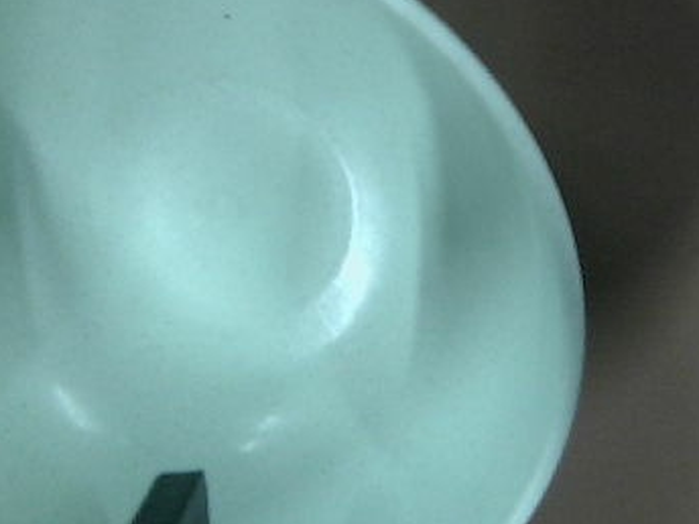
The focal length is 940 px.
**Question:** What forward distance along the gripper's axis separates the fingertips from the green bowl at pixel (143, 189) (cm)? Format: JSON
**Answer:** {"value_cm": 3.2}

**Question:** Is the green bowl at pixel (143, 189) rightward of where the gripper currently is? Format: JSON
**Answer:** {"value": false}

